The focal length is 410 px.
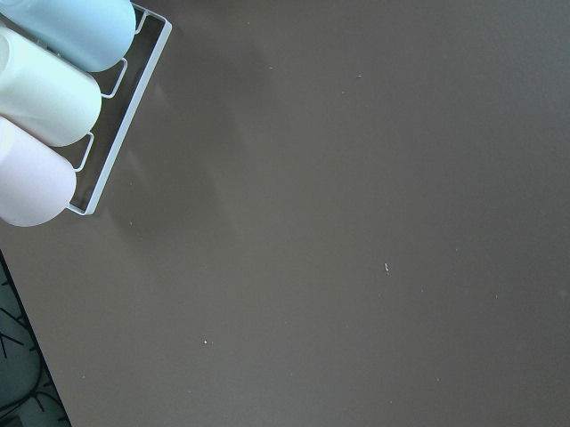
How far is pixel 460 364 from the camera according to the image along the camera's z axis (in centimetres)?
40.7

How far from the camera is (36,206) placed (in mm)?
341

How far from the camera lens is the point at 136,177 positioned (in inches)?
17.67

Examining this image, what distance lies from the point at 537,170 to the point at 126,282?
434 millimetres

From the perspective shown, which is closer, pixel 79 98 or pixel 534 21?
pixel 79 98

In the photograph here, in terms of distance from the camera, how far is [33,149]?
12.85 inches

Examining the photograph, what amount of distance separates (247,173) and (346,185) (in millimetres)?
103

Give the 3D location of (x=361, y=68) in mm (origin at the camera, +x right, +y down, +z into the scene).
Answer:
(75, -146, 411)

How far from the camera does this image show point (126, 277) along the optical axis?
0.454m

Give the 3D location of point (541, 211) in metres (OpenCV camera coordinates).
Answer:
(0.242, -0.004, 0.391)

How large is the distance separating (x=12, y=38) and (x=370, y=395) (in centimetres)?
43.7

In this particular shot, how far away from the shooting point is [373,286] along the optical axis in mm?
416

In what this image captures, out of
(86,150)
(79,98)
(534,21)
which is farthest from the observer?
(86,150)

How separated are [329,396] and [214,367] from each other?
0.125 metres

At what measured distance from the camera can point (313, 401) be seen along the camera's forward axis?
0.429 metres

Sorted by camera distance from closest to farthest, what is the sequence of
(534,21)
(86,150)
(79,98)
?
(79,98) < (534,21) < (86,150)

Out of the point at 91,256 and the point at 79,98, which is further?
the point at 91,256

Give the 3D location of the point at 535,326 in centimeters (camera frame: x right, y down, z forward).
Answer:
(24.0, 10.6, 39.5)

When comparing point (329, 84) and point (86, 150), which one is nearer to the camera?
point (329, 84)

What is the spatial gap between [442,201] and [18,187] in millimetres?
369

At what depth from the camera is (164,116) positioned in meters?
0.442

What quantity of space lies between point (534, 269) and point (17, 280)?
552 millimetres

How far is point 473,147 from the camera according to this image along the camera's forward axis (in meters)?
0.398
